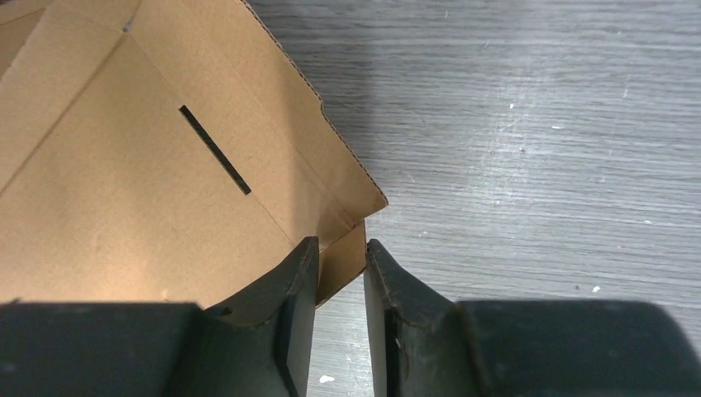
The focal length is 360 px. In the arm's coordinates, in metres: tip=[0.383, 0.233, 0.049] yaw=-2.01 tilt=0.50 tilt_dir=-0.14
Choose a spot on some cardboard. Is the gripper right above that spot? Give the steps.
Cardboard: pixel (135, 223)
Spot straight below the gripper: (341, 239)
Gap right in the image ≈ -0.114 m
Gap up in the image ≈ -0.008 m (measured in the arm's xy plane; from this camera angle, the point appears above the landing spot)
Image right, in the arm's axes = (cos(yaw), sin(yaw)) = (cos(-2.01), sin(-2.01)) = (-0.425, -0.905)
Image up, in the arm's axes = (-sin(yaw), cos(yaw)) = (0.905, -0.425)
Move = gap right * image right + gap up * image up = -0.114 * (-0.425, -0.905) + (-0.008) * (0.905, -0.425) = (0.041, 0.107) m
New position = tip + move = (0.383, 0.233) + (0.041, 0.107) = (0.424, 0.340) m
Distance to move = sqrt(0.041^2 + 0.107^2) = 0.115 m
Lined up (within 0.02 m)? 0.115 >= 0.02, so no
